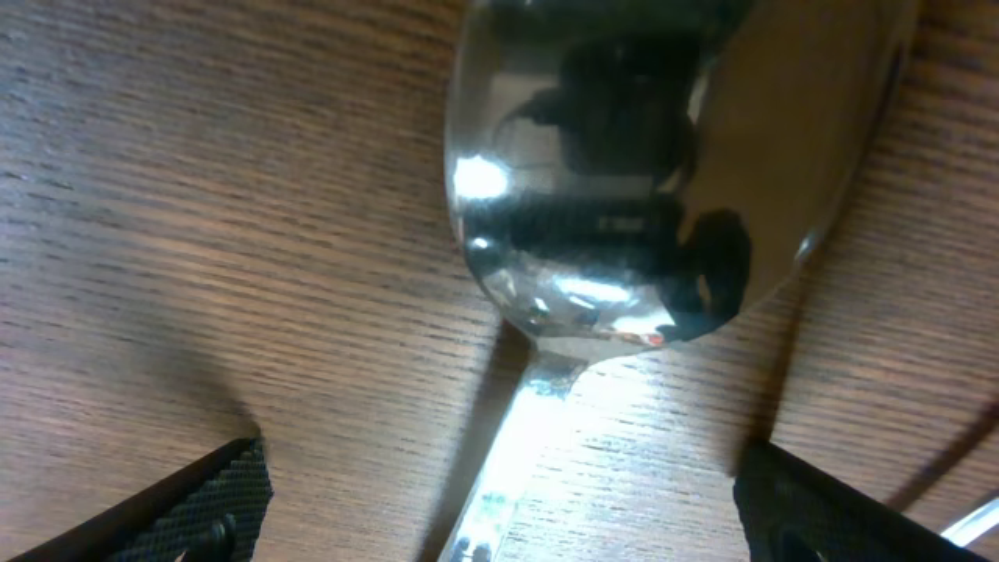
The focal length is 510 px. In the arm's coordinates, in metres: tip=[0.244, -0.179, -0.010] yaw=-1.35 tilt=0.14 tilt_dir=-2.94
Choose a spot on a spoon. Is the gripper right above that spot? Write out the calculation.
Spoon: at (664, 119)
Spot straight below the gripper: (493, 465)
Gap right in the image ≈ 0.018 m
Gap up in the image ≈ 0.066 m
Image right, in the arm's axes = (cos(yaw), sin(yaw)) = (cos(-1.35), sin(-1.35)) = (0.219, -0.976)
Image up, in the arm's axes = (-sin(yaw), cos(yaw)) = (0.976, 0.219)
Move = gap right × image right + gap up × image up = 0.018 × (0.219, -0.976) + 0.066 × (0.976, 0.219) = (0.068, -0.003) m
Goal = tip + move = (0.244, -0.179) + (0.068, -0.003) = (0.312, -0.182) m
Length of the move = √(0.068² + (-0.003)²) = 0.068 m
Lined up (within 0.02 m)? 0.068 ≥ 0.02, so no
